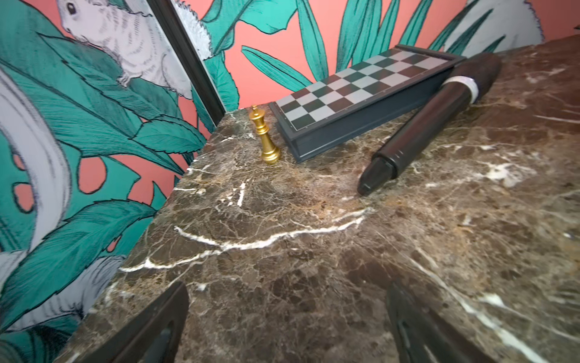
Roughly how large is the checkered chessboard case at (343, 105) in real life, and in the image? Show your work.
Real size ≈ 25.5 cm
Endpoints: (282, 134), (455, 55)
Size in the image = √((455 - 282)² + (134 - 55)²) = 190 px
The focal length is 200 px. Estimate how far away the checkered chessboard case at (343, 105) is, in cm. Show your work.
Distance = focal length × real size / size in the image = 200 × 25.5 / 190 = 26.8 cm
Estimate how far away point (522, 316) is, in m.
0.12
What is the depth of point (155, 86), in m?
0.37
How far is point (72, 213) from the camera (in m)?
0.25
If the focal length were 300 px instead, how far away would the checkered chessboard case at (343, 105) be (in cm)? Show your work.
Distance = focal length × real size / size in the image = 300 × 25.5 / 190 = 40.3 cm
